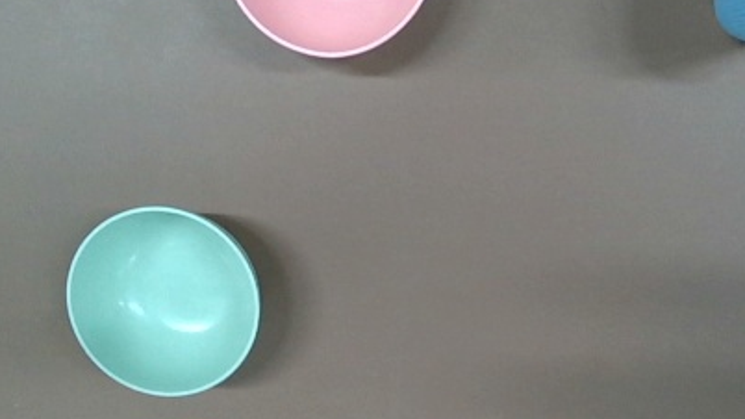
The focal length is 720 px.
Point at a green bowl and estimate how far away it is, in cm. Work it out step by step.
Position in the image: (164, 297)
Opposite edges: (67, 301), (258, 301)
Size in pixels = 258 - 67 = 191 px
Actual size: about 13.1 cm
Depth = focal length * actual size / size in pixels = 720 * 13.1 / 191 = 49.4 cm
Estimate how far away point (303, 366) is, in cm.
55.3
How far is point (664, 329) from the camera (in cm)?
52.9
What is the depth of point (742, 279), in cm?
51.9
